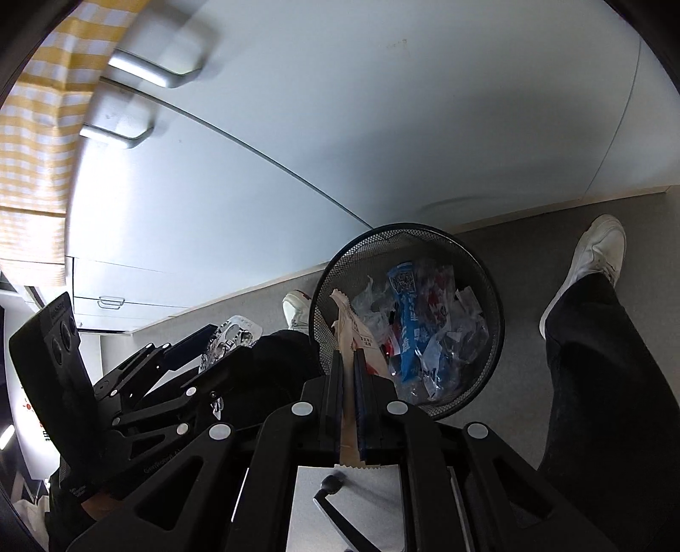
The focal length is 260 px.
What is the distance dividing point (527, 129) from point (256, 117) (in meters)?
0.254

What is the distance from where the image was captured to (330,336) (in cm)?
36.9

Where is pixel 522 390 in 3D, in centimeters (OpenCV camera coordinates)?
(35.2, 19.6, 39.3)

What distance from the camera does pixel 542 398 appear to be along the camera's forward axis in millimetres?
367

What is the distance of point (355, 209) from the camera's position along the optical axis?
348 millimetres

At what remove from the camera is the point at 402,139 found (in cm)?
21.2

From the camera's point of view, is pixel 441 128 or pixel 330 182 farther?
pixel 330 182

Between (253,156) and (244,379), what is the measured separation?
0.635 feet

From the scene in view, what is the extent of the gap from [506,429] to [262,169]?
0.596 metres

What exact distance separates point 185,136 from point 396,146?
194 millimetres

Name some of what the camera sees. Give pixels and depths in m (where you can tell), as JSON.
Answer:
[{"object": "yellow checked cloth", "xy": [30, 106]}, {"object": "pack", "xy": [232, 340]}, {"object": "crumpled pinkish paper wrapper", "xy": [347, 327], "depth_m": 0.138}, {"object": "blue packet", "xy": [406, 323], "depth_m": 0.364}]

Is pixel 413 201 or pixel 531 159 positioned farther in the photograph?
pixel 413 201

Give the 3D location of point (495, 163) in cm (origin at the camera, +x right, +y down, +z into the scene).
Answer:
(17.9, -14.7, 24.2)

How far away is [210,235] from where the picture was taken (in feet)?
1.177

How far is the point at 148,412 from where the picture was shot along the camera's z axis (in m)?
0.100

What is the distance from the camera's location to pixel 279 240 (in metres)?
0.425

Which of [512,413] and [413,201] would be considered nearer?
[413,201]

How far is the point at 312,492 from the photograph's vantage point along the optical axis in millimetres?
626
